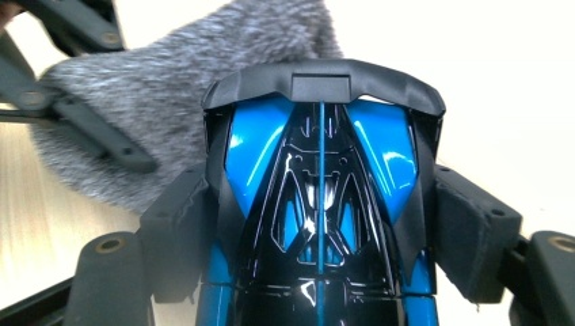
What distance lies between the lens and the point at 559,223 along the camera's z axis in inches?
5.69

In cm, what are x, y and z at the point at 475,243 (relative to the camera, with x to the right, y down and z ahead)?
(4.1, 1.8, 6.4)

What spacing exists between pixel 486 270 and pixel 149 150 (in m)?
0.115

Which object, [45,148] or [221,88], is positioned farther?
[45,148]

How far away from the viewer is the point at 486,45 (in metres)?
0.213

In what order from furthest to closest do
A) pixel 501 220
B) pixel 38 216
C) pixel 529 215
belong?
pixel 38 216 > pixel 529 215 > pixel 501 220

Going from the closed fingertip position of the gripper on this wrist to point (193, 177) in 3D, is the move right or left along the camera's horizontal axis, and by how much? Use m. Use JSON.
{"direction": "left", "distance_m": 0.035}

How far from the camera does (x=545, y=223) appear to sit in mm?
145

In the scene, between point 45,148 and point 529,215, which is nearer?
point 45,148

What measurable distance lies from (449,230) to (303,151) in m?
0.041

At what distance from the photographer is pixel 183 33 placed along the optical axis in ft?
0.364

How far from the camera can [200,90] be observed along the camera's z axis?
0.115 m

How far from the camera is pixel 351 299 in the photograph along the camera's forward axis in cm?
6.7

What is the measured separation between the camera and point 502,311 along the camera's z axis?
0.385 ft

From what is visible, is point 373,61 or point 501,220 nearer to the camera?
point 501,220

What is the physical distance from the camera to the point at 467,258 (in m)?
0.066

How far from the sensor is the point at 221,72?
116 millimetres

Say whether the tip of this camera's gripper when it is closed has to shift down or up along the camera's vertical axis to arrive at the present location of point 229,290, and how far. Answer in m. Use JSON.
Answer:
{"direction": "down", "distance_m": 0.024}

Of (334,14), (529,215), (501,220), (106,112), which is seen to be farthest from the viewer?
(334,14)

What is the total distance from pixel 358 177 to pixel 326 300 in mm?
30

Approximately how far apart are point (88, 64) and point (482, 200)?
133 millimetres

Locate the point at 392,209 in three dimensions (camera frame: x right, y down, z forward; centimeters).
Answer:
(2.6, 1.2, 7.2)

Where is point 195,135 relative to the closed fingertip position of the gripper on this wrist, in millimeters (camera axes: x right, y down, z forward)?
(-45, -18, 6)

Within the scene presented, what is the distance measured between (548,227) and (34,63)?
1.349ft

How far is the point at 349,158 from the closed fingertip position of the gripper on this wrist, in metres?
0.038

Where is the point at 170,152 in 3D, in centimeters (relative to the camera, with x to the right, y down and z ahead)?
(-4.7, -0.4, 11.8)
